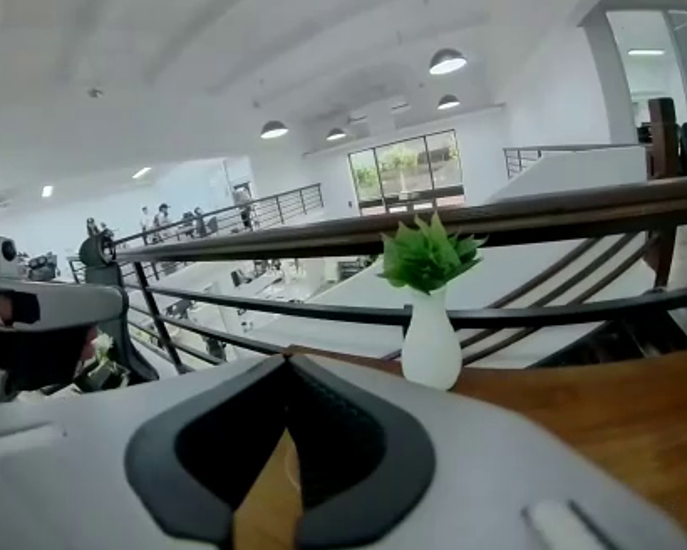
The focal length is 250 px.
[request] How far is the point at (238, 77) from the point at (273, 27)? I need it in meters. Just the number.
[reply] 1.4
[request] Give me the depth of the point at (381, 41). I need it in meters. Just the number.
[reply] 3.7
[request] farther from camera: the point at (176, 108) or the point at (273, 27)?
[reply] point at (176, 108)
[request] how far away is the point at (260, 245) from the camera in this shot
I need it in meters. Just the number.
[reply] 0.7
[request] If I'm looking through this camera, how far away is the point at (238, 77)? I need it in meters. Just the number.
[reply] 3.7
[request] Please tell me the depth of the point at (186, 51) as seen from the camera. I need it in meters. Just the number.
[reply] 2.4
